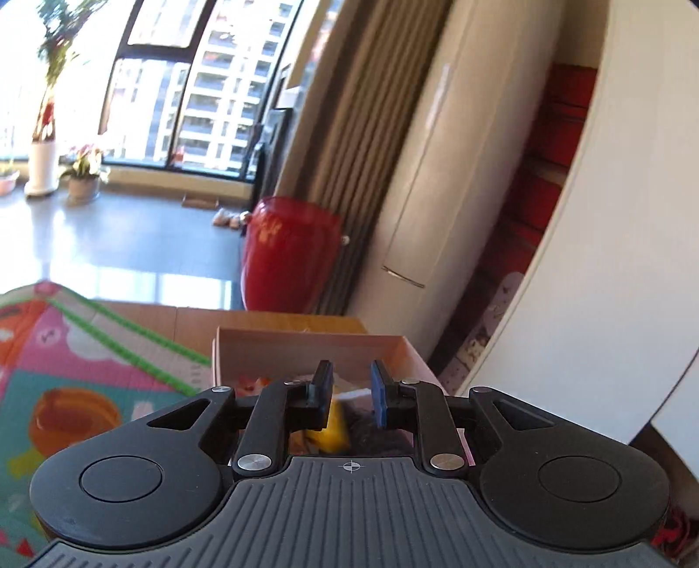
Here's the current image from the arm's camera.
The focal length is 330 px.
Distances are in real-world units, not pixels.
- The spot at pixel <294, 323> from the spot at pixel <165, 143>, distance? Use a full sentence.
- Taking depth into account, the spot at pixel <294, 323> and the spot at pixel <165, 143> are 263.6 cm apart.
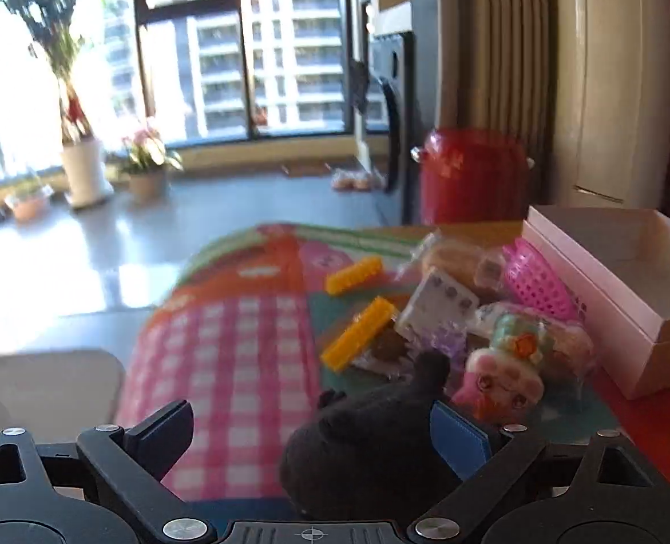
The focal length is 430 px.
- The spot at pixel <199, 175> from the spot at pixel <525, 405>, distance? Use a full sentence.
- Taking depth into account, the spot at pixel <199, 175> and the spot at pixel <525, 405> are 281.8 cm apart.
